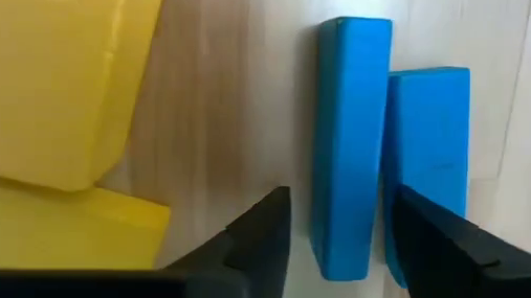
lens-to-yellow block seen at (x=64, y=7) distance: 2.6 in
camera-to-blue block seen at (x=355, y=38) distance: 3.4 in
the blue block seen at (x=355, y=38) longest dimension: 3.0 in
